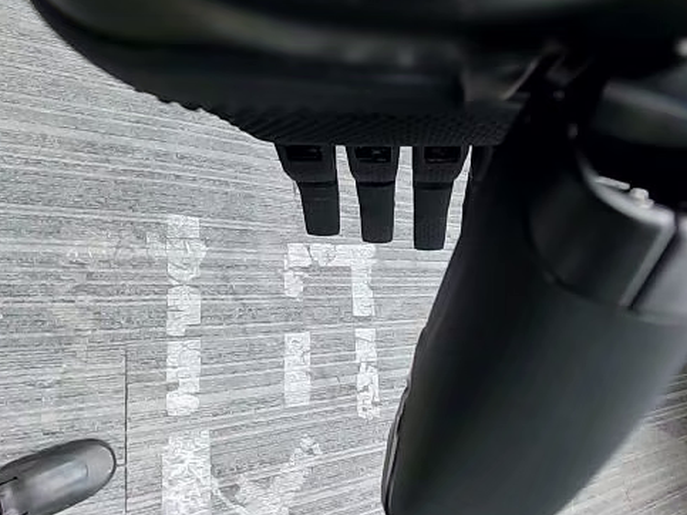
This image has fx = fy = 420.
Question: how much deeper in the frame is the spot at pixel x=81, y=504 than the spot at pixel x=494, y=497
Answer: about 0.456 m

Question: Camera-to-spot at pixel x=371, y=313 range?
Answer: about 0.730 m

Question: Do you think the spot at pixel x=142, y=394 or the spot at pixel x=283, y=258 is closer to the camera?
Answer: the spot at pixel x=142, y=394

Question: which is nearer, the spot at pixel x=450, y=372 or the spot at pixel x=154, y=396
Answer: the spot at pixel x=450, y=372

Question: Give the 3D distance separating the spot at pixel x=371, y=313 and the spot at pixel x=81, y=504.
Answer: about 0.445 m

